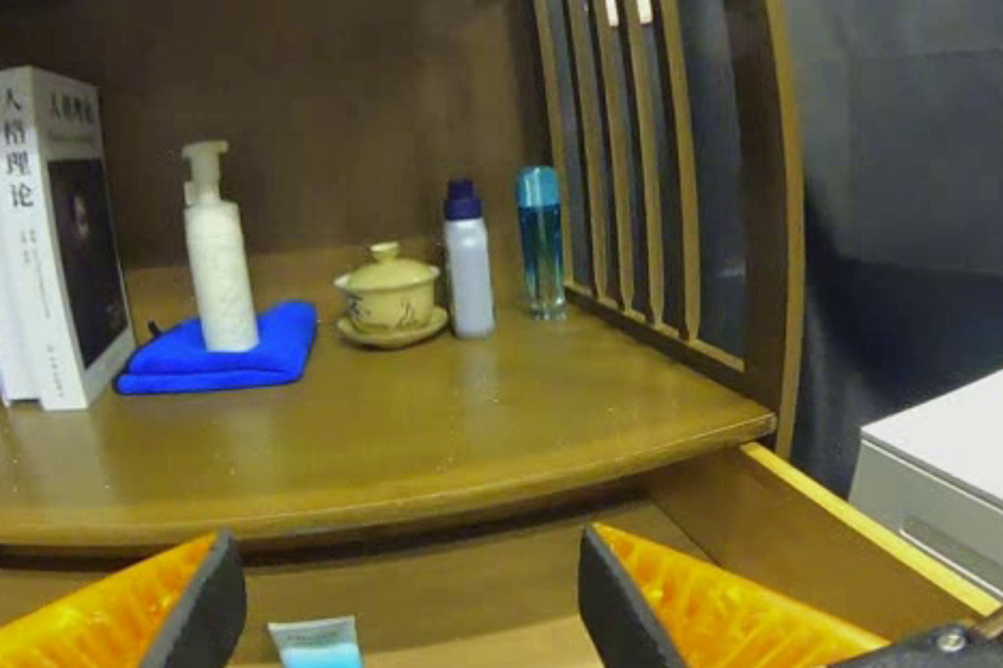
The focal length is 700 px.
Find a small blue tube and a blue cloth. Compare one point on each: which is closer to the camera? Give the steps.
Small blue tube: pixel (318, 643), depth ~ 29.5 cm
Blue cloth: pixel (175, 364), depth ~ 47.5 cm
Compare the depths: 29.5 < 47.5
Closer to the camera: small blue tube
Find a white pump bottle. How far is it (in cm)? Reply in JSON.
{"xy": [213, 224], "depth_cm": 50.7}
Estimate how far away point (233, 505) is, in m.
0.305
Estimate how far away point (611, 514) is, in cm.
41.8
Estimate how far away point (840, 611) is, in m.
0.234
